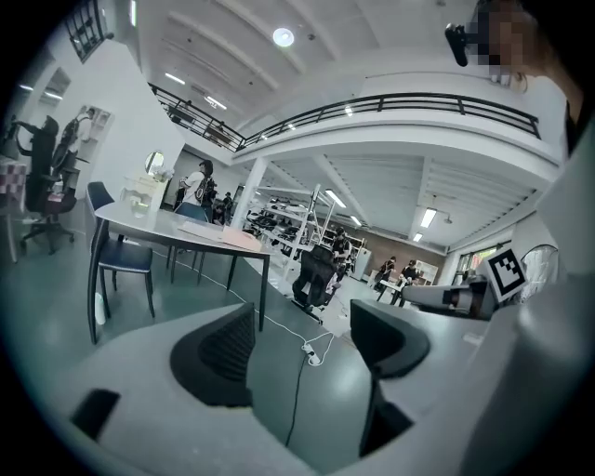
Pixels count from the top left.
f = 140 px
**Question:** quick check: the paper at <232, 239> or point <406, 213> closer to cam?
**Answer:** The paper at <232, 239>.

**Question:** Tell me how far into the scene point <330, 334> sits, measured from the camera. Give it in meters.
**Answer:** 1.360 m.

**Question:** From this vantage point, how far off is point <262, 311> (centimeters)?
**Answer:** 108.0 cm.

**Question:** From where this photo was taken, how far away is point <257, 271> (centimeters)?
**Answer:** 251.9 cm.

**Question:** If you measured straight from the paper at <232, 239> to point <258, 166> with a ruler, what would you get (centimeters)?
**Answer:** 305.5 cm.

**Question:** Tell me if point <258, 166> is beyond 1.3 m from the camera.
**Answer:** Yes.

